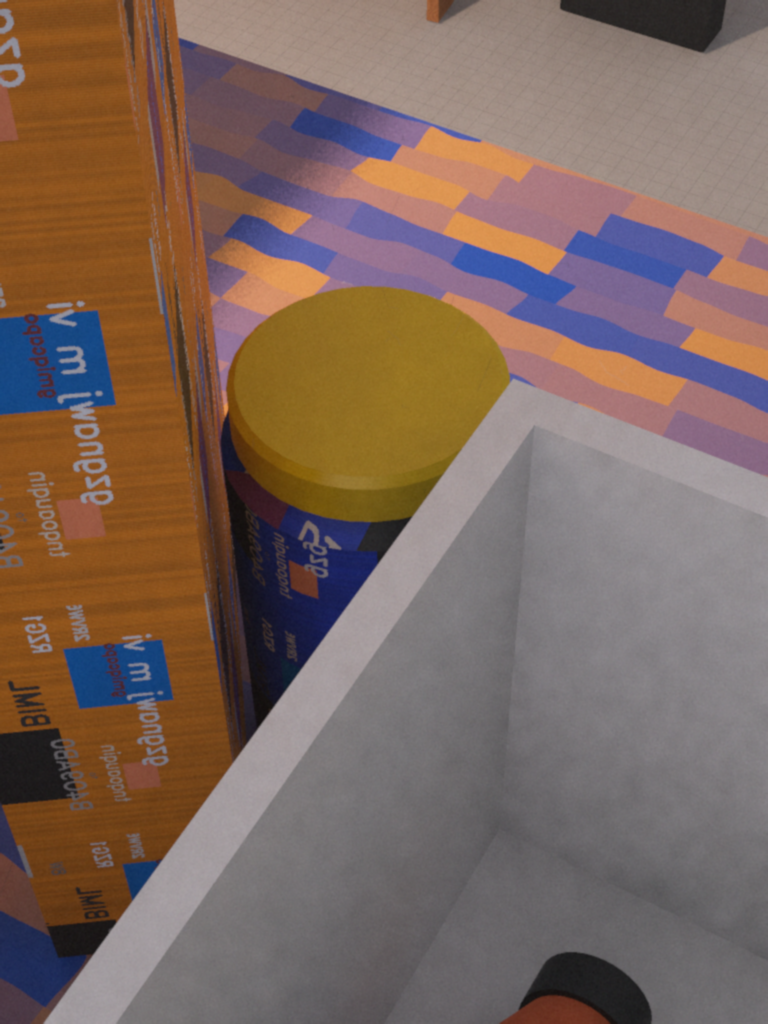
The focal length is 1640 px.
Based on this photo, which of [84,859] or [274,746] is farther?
[84,859]

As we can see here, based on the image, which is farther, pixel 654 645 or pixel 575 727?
pixel 575 727

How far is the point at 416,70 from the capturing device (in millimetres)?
1771

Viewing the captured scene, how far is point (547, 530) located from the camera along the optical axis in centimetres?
35.9

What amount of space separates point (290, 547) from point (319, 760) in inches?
3.52

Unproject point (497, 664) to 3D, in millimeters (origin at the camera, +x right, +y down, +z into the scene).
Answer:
(27, 36, 388)

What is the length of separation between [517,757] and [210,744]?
3.82 inches

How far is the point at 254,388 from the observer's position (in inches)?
14.78

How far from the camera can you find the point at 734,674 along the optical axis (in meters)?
0.360

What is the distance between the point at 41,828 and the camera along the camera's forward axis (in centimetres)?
39.1

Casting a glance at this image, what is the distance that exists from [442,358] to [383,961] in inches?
5.80

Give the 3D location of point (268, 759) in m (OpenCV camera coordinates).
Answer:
(-0.020, 0.043, 0.286)

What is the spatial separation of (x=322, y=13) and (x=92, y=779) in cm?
159.3

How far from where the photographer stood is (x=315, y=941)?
0.339 metres

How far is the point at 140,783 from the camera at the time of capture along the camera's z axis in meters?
0.381

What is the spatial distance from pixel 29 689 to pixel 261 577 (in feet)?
0.230

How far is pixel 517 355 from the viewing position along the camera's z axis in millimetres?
592

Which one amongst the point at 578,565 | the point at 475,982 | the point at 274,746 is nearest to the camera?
the point at 274,746

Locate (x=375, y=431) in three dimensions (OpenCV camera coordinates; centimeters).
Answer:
(-0.2, -1.8, 36.6)

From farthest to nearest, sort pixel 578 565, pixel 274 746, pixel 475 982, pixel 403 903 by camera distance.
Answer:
pixel 475 982 → pixel 403 903 → pixel 578 565 → pixel 274 746

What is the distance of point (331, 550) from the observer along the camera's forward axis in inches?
14.62

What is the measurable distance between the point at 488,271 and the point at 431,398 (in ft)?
0.849

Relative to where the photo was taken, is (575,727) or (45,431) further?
(575,727)
